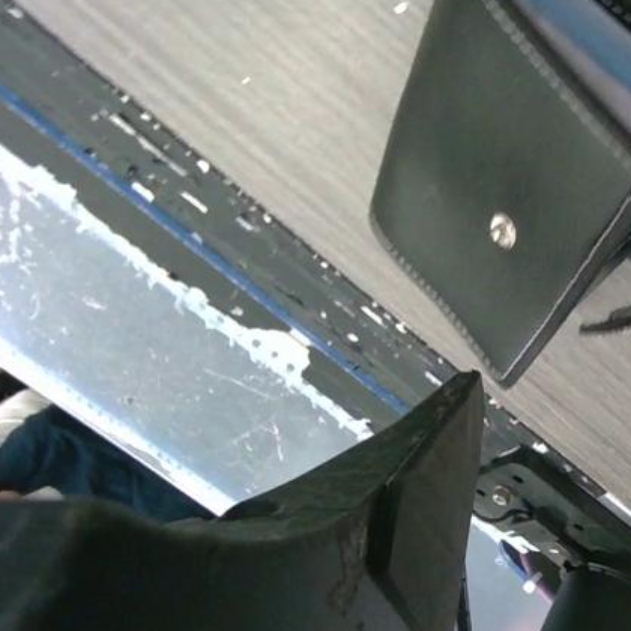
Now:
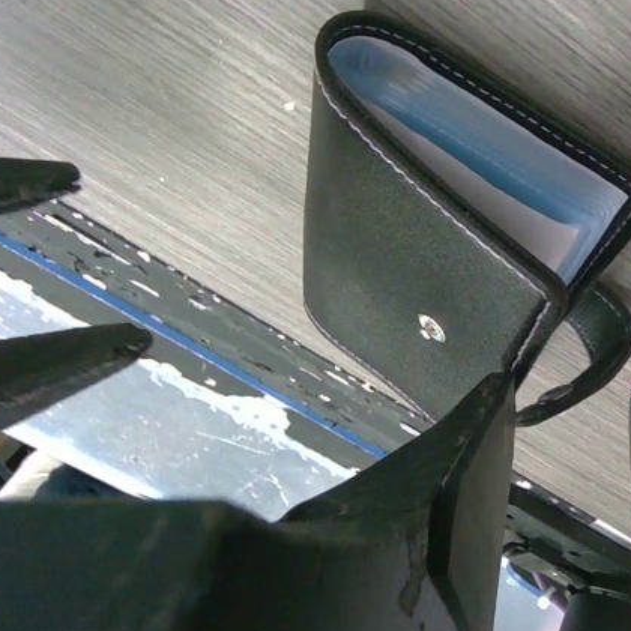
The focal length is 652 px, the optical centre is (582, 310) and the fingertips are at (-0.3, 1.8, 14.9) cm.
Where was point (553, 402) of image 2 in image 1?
[620, 320]
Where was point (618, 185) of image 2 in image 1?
out of view
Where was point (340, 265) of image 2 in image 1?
[422, 162]
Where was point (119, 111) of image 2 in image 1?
[222, 4]
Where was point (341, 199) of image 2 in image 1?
[445, 78]
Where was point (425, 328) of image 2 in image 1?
[496, 230]
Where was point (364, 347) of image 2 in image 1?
[424, 260]
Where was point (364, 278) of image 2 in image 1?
[444, 177]
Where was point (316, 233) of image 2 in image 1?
[406, 125]
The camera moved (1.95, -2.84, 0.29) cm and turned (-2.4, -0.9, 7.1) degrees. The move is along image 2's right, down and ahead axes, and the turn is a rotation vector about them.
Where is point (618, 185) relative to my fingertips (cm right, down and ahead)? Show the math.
Match in image 1: out of view, so can't triangulate
Depth ≈ 13.8 cm
Right of the camera = (x − centre x) × depth / focal length = (618 − 582) × 13.8 / 652 = 0.8 cm
Down from the camera = (y − centre y) × depth / focal length = (185 − 310) × 13.8 / 652 = -2.6 cm
Offset = (right, down, depth) − fingertips = (0.8, -2.6, 13.8) − (-0.3, 1.8, 14.9) = (1.1, -4.4, -1.1) cm
Between the fingers? no
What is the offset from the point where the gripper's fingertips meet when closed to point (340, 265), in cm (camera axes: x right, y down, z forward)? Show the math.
Match in image 1: (422, 162)
Lens distortion: small
Without the rotation = (422, 162) rotated by (2.4, 0.9, -7.1) degrees = (412, 154)
Disparity in y = 154 − 265 = -111 px
Pixels from centre = 154 − 310 = -156 px
Depth = (focal length × move down − pixels from centre × move ahead) / disparity = (652 × (-2.84) − (-156) × 0.29) / (-111) = (-1851.68 − (-45.24)) / (-111) = -1806.44 / (-111) = 16.3 cm
Right of the camera = (x − centre x) × depth / focal length = (340 − 582) × 16.3 / 652 = -6.1 cm
Down from the camera = (y − centre y) × depth / focal length = (265 − 310) × 16.3 / 652 = -1.1 cm
Offset = (right, down, depth) − fingertips = (-6.1, -1.1, 16.3) − (-0.3, 1.8, 14.9) = (-5.8, -2.9, 1.4) cm
Between the fingers? no
